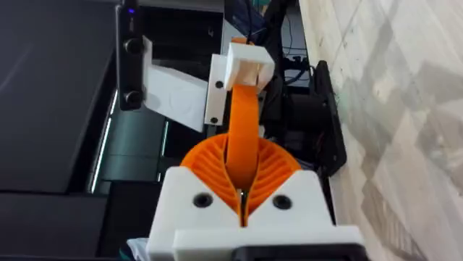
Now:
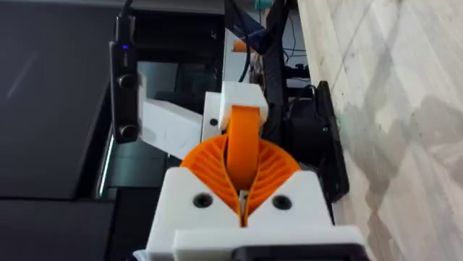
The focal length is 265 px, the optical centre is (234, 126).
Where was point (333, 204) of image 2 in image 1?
[330, 177]
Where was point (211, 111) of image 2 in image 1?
[217, 74]
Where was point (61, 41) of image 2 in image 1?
[55, 34]
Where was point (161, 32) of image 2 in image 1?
[158, 29]
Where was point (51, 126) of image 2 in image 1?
[44, 119]
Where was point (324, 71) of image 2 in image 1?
[323, 51]
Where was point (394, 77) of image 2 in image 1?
[393, 45]
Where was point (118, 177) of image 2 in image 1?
[112, 171]
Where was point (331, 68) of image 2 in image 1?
[330, 47]
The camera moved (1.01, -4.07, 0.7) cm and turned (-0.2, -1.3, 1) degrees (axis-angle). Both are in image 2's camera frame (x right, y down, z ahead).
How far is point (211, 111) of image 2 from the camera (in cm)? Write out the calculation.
Match in image 1: (217, 74)
Lens distortion: small
With the camera's turn undone = (217, 74) rotated by (0.2, 1.3, -1) degrees = (222, 73)
Shift in y = 73 - 111 = -38 px
Pixels from centre = 73 - 126 = -53 px
Depth = (focal length * move down - pixels from centre * move ahead) / shift = (265 * (-4.07) - (-53) * 0.7) / (-38) = (-1078.55 - (-37.1)) / (-38) = -1041.45 / (-38) = 27.4 cm
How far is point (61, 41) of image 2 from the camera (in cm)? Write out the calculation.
Match in image 1: (55, 34)
Lens distortion: small
With the camera's turn undone = (55, 34) rotated by (0.2, 1.3, -1) degrees = (62, 37)
Shift in y = 37 - 41 = -4 px, too small to triangulate
Depth: about 287.9 cm
